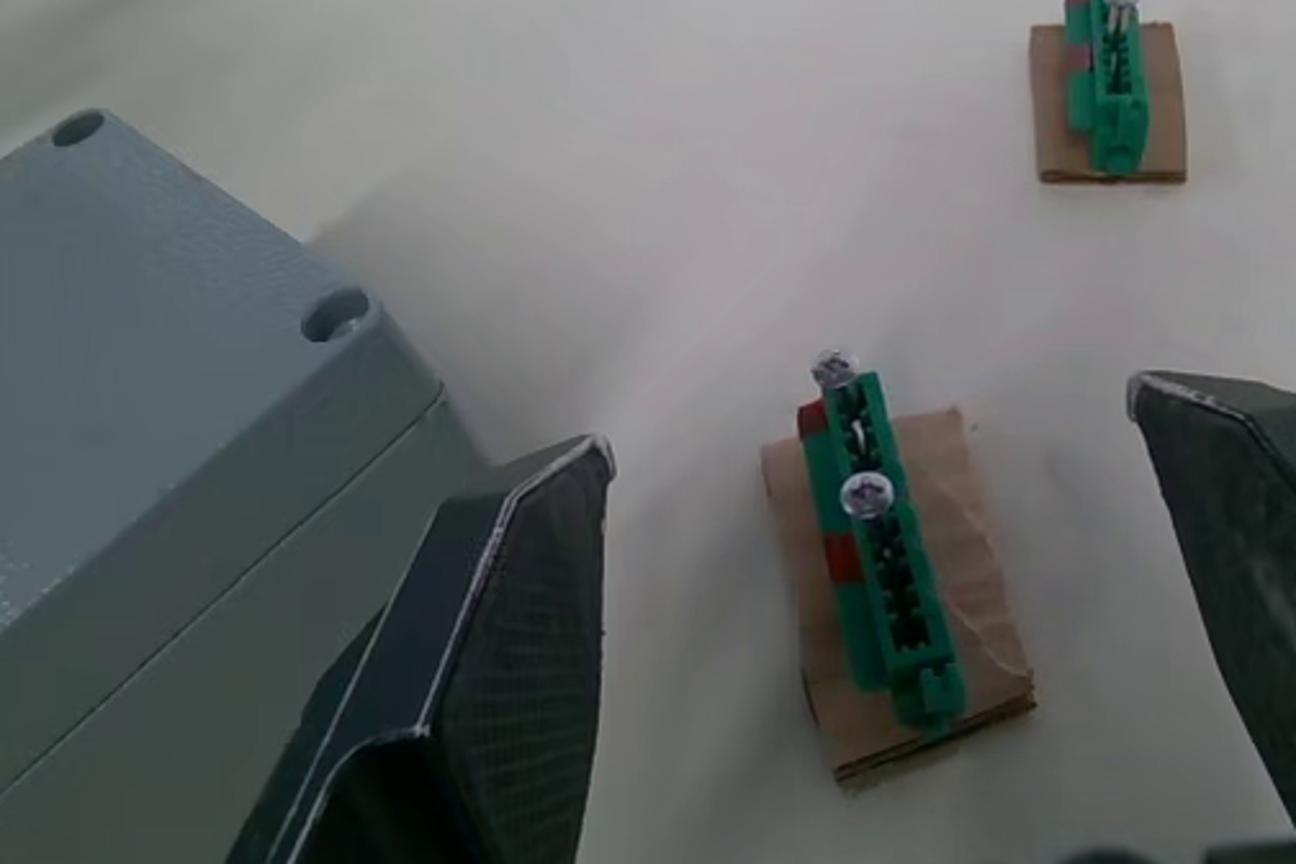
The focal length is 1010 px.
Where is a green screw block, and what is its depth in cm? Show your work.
Position in the image: (901, 649)
Endpoints: (827, 392), (923, 731)
Apparent span = √((923 - 827)² + (731 - 392)²) = 352 px
Actual span ≈ 4.4 cm
Depth = focal length × actual span / apparent span = 1010 × 4.4 / 352 = 12.6 cm
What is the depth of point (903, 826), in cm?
11.7
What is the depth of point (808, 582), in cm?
13.4
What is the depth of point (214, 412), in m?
0.10
